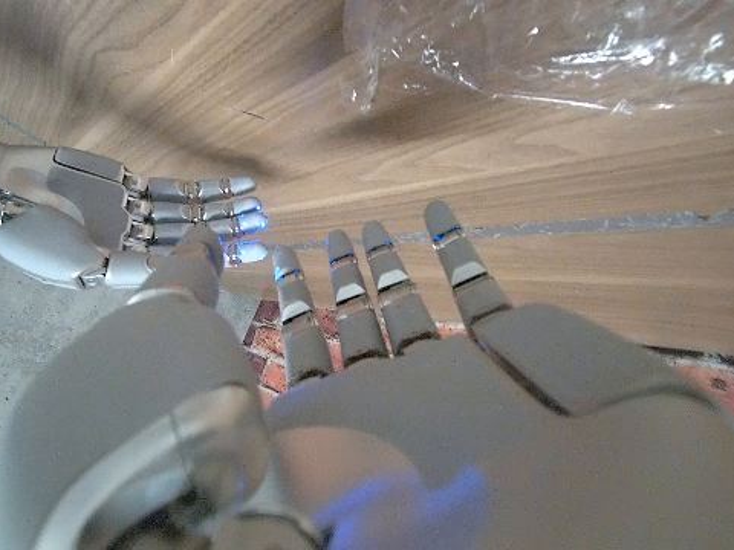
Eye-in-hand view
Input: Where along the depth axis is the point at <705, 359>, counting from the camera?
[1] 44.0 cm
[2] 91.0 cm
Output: 1
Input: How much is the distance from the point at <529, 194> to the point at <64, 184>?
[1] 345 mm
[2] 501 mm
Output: 1
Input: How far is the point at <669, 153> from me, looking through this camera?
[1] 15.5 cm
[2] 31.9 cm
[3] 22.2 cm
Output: 3
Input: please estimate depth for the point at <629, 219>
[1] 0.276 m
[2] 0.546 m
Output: 1
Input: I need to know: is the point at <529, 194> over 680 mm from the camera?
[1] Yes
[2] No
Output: 2
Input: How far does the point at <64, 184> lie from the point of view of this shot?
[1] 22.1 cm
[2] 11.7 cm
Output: 1
